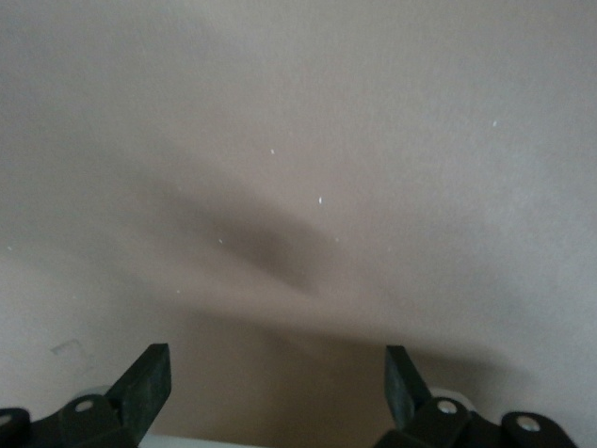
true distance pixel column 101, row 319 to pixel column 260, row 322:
3.8 inches
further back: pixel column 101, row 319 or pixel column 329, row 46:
Pixel column 101, row 319
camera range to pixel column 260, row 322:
8.6 inches
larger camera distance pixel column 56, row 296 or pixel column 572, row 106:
Pixel column 56, row 296
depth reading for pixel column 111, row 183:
7.6 inches
